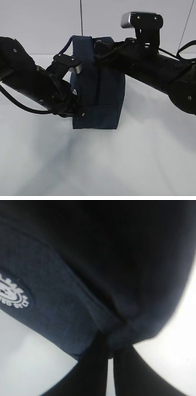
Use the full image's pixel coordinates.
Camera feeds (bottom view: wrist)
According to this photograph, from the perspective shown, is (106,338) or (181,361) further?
(181,361)

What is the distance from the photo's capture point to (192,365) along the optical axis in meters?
0.24

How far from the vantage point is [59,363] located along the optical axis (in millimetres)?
230

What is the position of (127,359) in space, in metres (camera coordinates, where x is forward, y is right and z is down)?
(0.084, 0.012, 0.026)

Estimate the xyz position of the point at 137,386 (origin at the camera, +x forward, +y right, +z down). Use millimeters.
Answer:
(66, 13, 29)

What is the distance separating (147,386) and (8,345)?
0.644ft

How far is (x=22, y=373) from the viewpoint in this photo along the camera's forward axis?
0.22 meters

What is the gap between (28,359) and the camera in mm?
226

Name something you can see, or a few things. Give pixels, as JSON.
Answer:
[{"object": "bag", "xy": [98, 261]}]

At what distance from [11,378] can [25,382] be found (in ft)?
0.05

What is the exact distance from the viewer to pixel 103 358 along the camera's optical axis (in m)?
0.09

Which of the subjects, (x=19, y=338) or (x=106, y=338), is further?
(x=19, y=338)

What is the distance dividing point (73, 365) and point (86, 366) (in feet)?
0.53

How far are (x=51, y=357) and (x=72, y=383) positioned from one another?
170 millimetres

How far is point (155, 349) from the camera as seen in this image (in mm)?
237

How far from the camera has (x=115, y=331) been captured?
112mm

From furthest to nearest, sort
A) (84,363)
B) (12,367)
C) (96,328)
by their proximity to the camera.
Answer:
1. (12,367)
2. (96,328)
3. (84,363)

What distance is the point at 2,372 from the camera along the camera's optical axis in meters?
0.22
